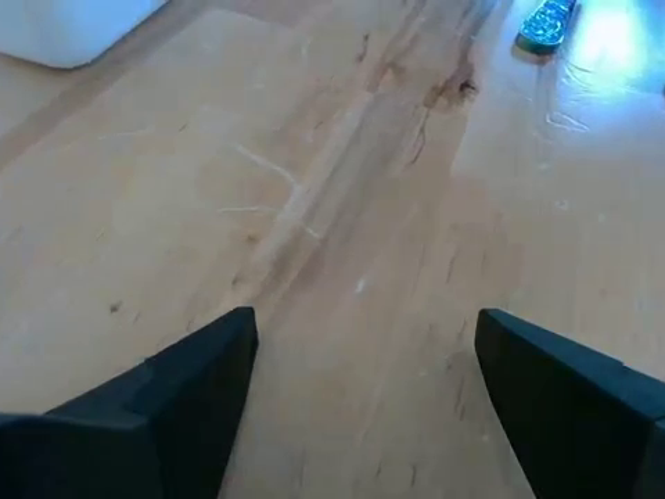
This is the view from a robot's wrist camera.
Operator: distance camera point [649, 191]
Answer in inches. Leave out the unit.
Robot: 6.2
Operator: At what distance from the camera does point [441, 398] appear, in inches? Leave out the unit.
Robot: 4.2
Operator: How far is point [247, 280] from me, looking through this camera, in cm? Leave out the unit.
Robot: 12.2
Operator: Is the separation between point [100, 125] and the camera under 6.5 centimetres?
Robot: no
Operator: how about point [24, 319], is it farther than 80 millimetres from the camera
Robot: yes
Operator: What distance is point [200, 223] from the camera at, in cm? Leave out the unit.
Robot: 13.2
